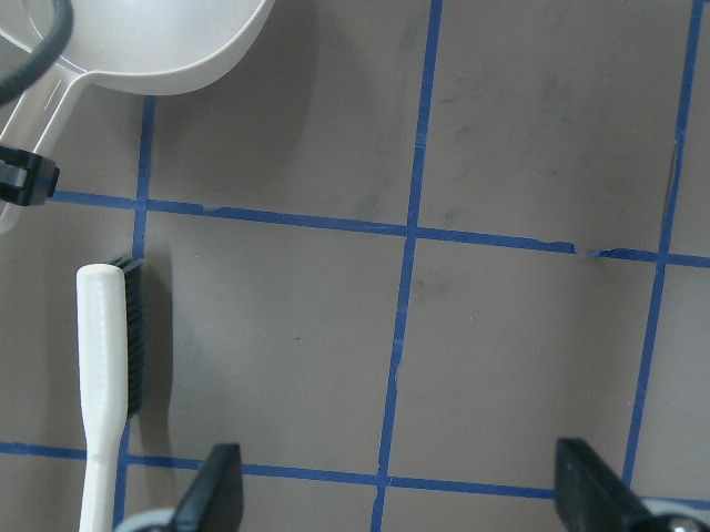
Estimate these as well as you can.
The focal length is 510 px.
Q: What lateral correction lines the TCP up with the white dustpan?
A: 0.193 metres left
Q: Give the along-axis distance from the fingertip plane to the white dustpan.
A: Around 0.287 metres
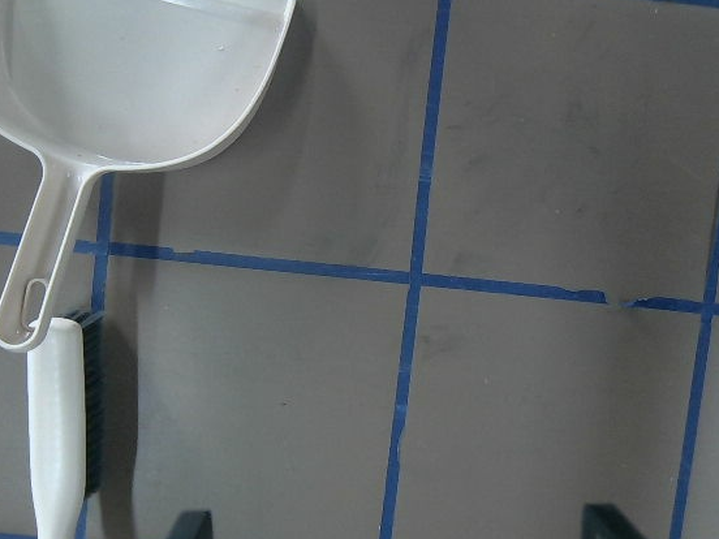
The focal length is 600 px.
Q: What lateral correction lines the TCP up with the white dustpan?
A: 0.203 metres left
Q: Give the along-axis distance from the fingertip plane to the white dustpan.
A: Around 0.316 metres
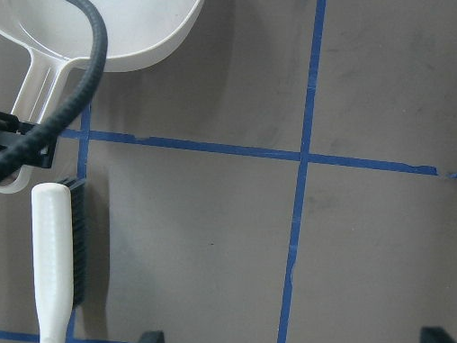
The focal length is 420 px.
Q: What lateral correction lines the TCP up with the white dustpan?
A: 0.130 metres left
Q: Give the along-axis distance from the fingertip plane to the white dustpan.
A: Around 0.308 metres
